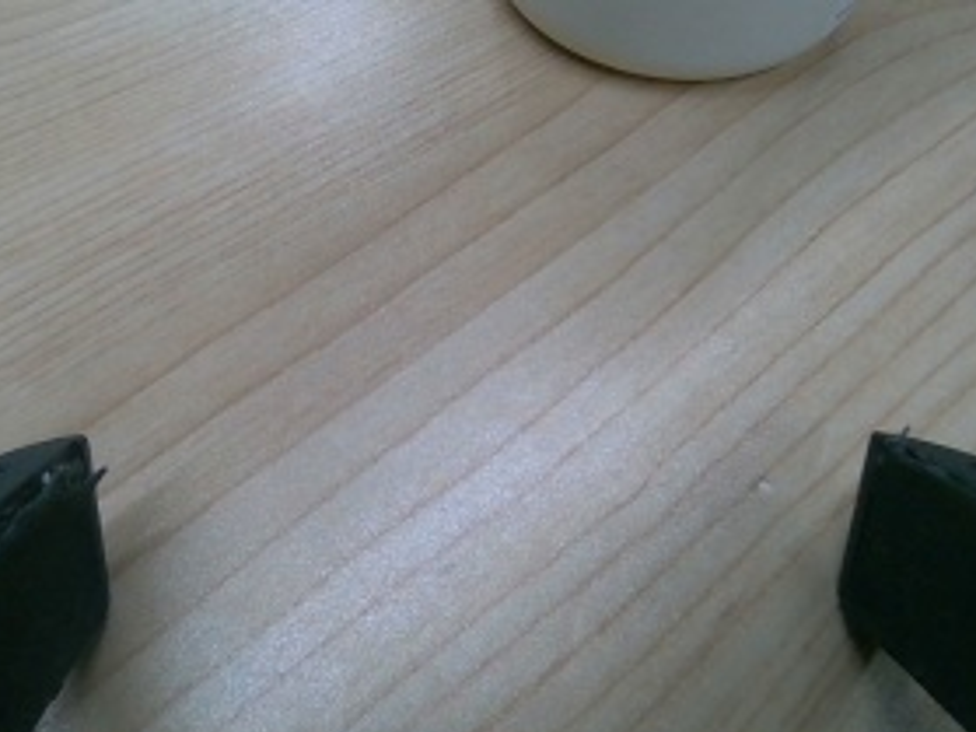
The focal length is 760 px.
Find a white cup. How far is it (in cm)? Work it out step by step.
Location: (673, 40)
Edge pixels: (554, 40), (820, 40)
Size in the image = 820 - 554 = 266 px
True size ~ 4.9 cm
Depth = focal length * true size / size in the image = 760 * 4.9 / 266 = 14.0 cm
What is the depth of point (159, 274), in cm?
12.3
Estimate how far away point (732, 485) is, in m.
0.111
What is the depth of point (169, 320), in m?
0.120
